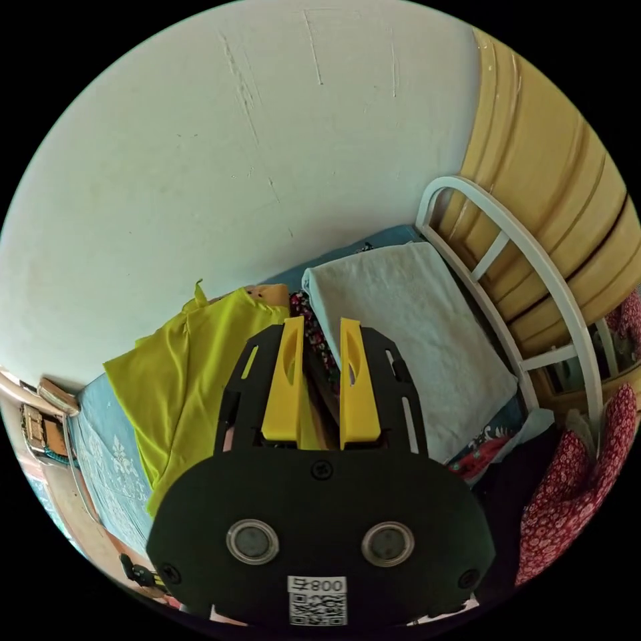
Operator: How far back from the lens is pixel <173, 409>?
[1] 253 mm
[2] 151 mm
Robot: 1
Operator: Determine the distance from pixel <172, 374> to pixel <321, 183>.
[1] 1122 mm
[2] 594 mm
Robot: 2
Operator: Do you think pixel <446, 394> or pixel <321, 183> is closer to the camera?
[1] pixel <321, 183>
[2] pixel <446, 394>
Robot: 2
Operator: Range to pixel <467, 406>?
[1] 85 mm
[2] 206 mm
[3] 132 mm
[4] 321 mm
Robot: 4
